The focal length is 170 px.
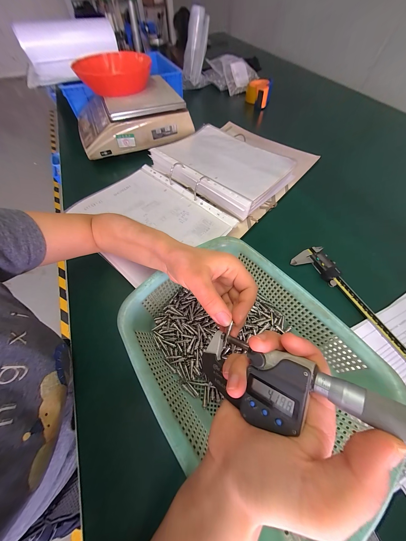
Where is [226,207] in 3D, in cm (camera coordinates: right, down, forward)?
(5.4, -14.4, 40.1)

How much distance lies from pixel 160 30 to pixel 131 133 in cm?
106.5

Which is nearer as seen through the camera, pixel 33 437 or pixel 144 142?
pixel 33 437

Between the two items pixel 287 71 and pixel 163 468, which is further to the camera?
pixel 287 71

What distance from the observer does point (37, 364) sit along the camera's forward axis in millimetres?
196

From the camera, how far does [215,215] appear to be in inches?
15.15

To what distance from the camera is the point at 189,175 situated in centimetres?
41.8

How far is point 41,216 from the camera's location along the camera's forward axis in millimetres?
236

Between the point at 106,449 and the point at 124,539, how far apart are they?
3.29 inches

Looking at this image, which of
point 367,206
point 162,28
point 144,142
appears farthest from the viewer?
point 162,28

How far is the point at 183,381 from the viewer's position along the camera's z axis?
244 mm

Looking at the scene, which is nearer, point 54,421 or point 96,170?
point 54,421

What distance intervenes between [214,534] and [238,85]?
1.155 metres

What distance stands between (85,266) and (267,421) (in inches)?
14.10

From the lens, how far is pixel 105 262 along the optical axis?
13.63 inches

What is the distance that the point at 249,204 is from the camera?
1.208 ft

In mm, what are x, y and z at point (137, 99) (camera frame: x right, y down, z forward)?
(-174, -454, 463)

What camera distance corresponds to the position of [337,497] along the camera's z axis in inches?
3.38

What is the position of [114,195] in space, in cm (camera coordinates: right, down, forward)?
(-20.7, -17.5, 40.7)

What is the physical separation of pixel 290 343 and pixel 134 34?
1245 millimetres

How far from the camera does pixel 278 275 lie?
0.830 ft

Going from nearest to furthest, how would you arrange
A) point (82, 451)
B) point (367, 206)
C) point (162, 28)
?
point (82, 451) → point (367, 206) → point (162, 28)

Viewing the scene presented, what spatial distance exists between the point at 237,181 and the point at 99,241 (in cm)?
32.7
